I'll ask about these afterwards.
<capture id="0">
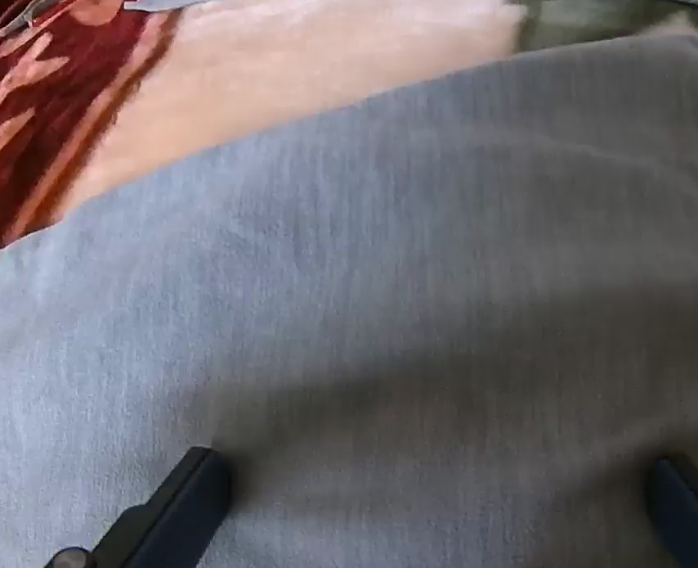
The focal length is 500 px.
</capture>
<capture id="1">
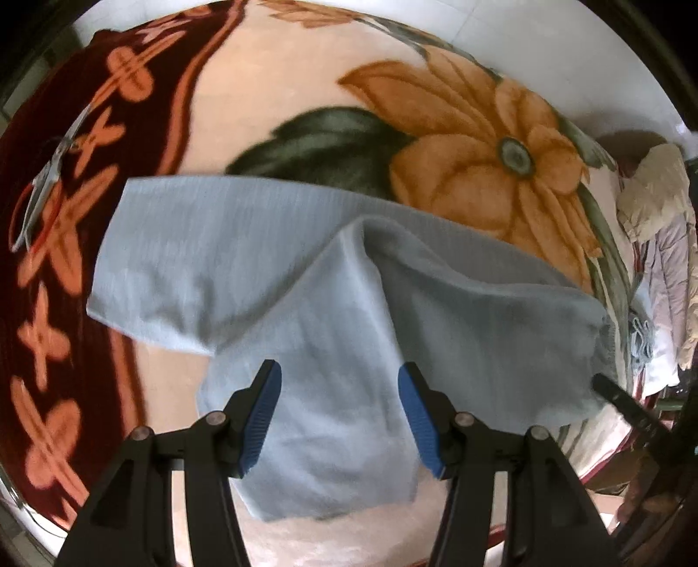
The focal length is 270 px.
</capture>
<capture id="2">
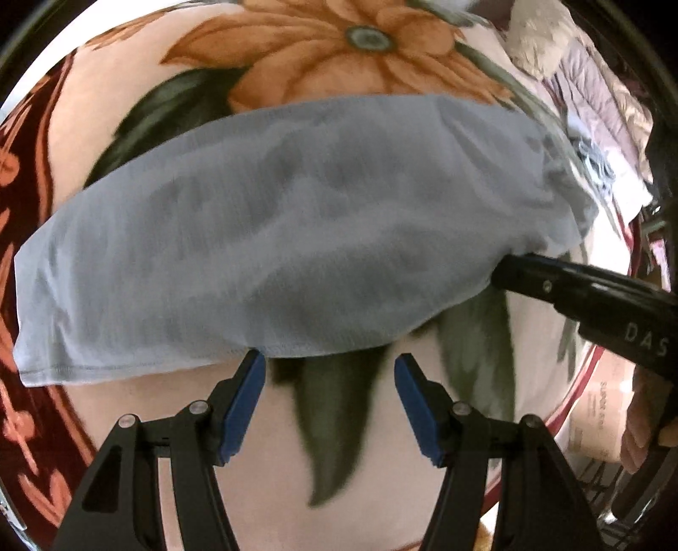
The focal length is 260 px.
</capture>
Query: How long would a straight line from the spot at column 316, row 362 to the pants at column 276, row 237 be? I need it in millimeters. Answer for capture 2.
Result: 73 millimetres
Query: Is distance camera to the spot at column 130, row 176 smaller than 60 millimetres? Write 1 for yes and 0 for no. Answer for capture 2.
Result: 0
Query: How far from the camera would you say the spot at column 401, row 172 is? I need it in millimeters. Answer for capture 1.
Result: 246 millimetres
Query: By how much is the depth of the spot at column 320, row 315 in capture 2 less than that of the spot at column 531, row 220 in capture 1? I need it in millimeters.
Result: 145 millimetres
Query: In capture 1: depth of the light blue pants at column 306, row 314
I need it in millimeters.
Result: 174 millimetres
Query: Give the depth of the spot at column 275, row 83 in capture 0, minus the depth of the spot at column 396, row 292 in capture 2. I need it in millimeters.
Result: 37 millimetres
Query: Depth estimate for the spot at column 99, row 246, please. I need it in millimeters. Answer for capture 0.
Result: 141 millimetres
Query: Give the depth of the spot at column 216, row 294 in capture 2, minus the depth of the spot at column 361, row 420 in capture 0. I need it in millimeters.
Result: 25 millimetres
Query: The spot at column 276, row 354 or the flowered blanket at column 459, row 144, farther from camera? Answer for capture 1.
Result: the flowered blanket at column 459, row 144
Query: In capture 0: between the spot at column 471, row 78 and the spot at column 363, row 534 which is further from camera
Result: the spot at column 471, row 78
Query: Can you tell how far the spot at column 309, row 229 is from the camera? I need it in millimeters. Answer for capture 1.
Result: 203 millimetres
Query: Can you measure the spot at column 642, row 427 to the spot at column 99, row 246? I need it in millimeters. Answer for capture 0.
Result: 155 millimetres
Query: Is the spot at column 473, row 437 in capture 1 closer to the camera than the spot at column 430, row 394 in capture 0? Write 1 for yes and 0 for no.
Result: 1
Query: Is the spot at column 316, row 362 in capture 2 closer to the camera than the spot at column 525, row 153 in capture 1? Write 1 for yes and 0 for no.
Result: 1
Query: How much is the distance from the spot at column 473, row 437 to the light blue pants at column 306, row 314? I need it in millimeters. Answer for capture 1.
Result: 129 millimetres
